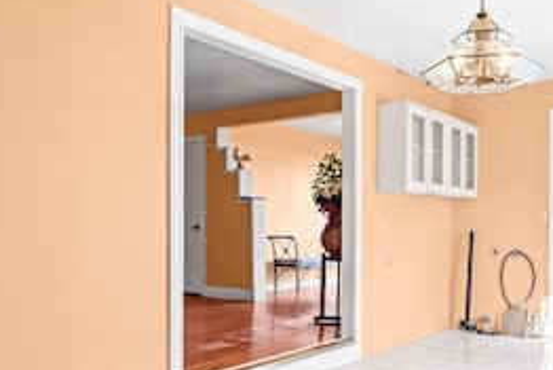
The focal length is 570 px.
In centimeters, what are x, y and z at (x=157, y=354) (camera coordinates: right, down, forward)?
(-67, 100, 335)

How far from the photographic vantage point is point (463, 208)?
245 inches

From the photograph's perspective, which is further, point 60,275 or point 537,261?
point 537,261

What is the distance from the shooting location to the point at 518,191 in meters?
5.79

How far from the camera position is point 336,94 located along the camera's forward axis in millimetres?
6669

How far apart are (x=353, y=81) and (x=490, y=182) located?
2142 millimetres

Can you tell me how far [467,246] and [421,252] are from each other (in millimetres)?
764

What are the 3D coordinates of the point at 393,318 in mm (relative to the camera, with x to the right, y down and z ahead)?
(1163, 1299, 5311)

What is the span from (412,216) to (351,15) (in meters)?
2.25

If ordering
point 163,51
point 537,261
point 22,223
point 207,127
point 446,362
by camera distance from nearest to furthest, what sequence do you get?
point 22,223 < point 163,51 < point 446,362 < point 537,261 < point 207,127

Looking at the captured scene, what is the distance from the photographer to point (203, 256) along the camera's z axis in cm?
853

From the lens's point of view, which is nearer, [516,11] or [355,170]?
[516,11]

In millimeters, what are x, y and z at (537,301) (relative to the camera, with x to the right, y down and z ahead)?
(2730, 1211, 5526)

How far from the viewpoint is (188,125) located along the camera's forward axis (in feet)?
28.5

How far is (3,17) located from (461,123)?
4388 millimetres

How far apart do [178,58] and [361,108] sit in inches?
80.1

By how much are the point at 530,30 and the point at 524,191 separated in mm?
2006

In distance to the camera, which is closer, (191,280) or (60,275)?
(60,275)

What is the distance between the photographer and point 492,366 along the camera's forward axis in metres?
4.47

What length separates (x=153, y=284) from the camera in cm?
337

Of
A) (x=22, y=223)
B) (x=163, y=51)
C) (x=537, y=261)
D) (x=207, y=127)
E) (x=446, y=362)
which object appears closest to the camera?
(x=22, y=223)

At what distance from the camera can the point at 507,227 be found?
5828 mm

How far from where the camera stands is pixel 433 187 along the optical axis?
5.41 meters
